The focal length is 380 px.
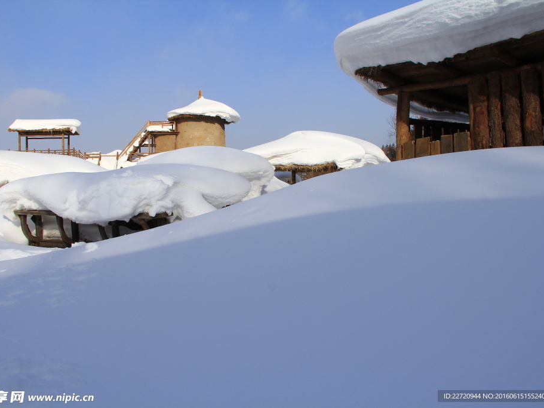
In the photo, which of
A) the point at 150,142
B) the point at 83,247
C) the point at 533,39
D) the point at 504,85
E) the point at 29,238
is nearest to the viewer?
the point at 83,247

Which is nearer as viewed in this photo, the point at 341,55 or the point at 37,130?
the point at 341,55

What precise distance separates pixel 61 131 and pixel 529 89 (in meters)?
21.8

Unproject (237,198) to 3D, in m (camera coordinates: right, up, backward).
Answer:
(-0.41, 0.06, -4.61)

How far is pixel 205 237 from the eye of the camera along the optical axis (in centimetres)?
199

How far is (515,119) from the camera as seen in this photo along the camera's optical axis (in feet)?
13.6

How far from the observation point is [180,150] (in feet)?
19.0

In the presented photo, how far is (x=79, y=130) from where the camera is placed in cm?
2091

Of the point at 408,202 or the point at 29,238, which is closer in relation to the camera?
the point at 408,202

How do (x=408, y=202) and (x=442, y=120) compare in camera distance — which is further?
(x=442, y=120)

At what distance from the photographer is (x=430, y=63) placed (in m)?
4.24

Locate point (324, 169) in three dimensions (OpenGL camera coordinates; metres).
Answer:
(1.97, 1.30, -14.45)

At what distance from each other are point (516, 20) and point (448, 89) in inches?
92.3

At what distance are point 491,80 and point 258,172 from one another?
3.33 m

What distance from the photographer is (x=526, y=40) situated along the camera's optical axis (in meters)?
3.61

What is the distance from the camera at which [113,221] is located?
4.35 metres

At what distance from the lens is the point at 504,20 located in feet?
11.1

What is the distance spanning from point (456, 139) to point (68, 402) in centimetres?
484

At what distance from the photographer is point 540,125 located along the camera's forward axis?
3.97 meters

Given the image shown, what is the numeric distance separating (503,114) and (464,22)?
128cm

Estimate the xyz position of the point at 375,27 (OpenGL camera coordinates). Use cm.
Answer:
(109, 186, -404)

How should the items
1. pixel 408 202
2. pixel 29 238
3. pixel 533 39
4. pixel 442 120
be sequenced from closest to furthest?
pixel 408 202
pixel 533 39
pixel 29 238
pixel 442 120

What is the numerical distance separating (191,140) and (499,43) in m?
15.3
